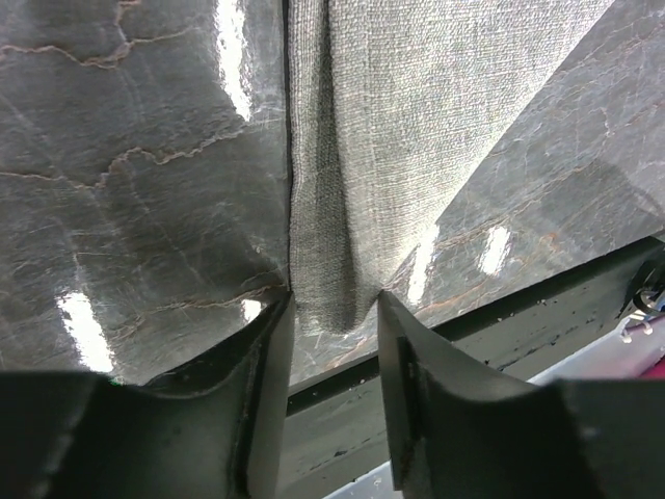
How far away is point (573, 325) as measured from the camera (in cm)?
34.7

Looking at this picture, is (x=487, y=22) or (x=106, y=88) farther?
(x=487, y=22)

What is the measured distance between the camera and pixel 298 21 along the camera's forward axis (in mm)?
98

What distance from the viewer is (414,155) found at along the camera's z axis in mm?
125

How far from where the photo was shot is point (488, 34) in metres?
0.118

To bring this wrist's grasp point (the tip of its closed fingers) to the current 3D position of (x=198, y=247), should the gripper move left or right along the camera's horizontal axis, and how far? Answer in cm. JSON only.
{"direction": "left", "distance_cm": 4.0}

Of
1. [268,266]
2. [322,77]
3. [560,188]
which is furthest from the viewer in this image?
[560,188]

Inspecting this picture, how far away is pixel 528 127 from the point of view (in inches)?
6.59

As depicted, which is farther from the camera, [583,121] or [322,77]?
[583,121]

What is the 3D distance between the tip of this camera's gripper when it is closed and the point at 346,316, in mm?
14

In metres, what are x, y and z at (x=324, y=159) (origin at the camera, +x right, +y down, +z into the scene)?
(-0.004, -0.027, 0.122)

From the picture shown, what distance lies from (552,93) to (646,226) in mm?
215

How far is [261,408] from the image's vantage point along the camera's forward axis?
0.087m

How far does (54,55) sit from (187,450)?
0.079 m

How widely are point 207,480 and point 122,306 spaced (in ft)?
0.249

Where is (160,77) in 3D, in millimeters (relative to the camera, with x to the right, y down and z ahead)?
(-40, -39, 91)

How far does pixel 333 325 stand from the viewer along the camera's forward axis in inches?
6.46

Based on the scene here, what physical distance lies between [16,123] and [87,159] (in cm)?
1.4

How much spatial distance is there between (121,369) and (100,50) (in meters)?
0.097

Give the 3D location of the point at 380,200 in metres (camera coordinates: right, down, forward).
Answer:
(0.013, -0.016, 0.128)

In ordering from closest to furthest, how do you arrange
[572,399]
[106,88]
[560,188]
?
[572,399]
[106,88]
[560,188]

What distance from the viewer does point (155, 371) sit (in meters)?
0.141

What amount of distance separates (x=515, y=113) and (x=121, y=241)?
128 mm

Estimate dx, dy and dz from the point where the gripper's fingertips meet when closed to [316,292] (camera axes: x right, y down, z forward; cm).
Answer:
(-0.6, -0.3, 0.3)

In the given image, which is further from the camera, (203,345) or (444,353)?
(203,345)

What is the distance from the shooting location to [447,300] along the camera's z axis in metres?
0.218

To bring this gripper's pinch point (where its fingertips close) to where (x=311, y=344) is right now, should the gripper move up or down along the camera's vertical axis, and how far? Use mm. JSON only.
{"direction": "down", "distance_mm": 22}
